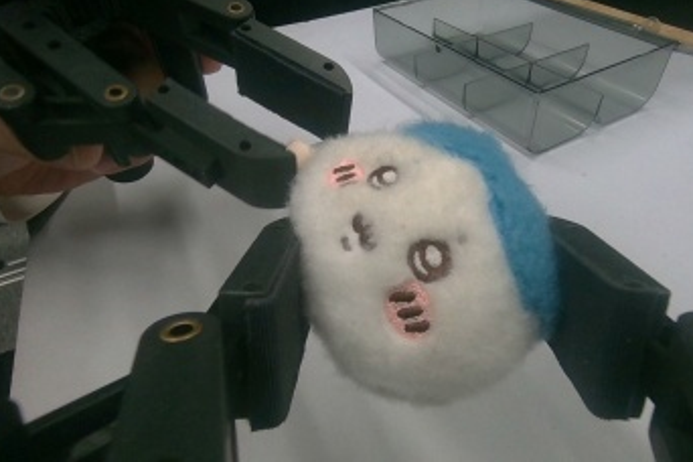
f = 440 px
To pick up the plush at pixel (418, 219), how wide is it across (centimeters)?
roughly 4.4 cm
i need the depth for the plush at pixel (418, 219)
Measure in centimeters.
roughly 7.1 cm
